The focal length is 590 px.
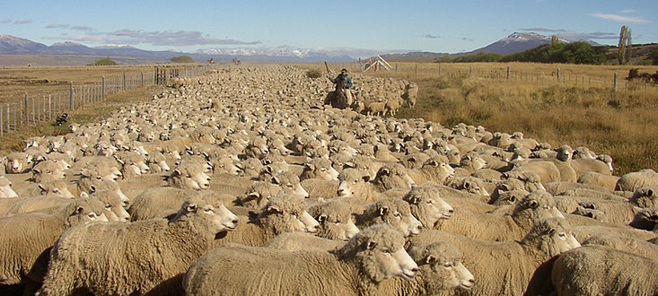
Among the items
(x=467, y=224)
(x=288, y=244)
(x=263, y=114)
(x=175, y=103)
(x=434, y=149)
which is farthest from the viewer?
(x=175, y=103)

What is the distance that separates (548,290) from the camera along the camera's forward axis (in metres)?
5.89

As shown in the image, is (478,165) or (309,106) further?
(309,106)

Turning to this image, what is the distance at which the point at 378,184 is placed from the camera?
924 cm

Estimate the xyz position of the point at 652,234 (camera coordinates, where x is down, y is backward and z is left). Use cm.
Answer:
(101, -687, -376)

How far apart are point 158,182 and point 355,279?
508 centimetres

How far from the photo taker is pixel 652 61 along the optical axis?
69.6 m

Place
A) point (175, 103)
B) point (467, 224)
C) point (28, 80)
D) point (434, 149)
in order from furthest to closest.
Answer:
point (28, 80) > point (175, 103) > point (434, 149) > point (467, 224)

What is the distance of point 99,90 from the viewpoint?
1470 inches

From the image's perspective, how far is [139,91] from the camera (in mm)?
42281

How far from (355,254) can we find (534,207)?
3040mm

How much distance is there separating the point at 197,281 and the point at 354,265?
4.21 feet

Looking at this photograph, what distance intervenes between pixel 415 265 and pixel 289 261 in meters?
1.05

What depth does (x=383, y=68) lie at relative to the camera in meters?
74.6

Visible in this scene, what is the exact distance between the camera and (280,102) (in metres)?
27.3

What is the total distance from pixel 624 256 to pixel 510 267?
3.39 ft

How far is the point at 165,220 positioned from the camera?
5.96 metres

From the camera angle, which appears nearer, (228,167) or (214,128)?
(228,167)

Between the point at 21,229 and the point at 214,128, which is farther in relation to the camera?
the point at 214,128

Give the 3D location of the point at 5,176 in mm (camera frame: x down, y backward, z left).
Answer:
(485, -10133, 5545)

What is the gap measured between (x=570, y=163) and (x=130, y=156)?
8873mm

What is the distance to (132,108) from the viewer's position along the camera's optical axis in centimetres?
2373

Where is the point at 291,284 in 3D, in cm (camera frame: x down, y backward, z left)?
(110, -476, 30)
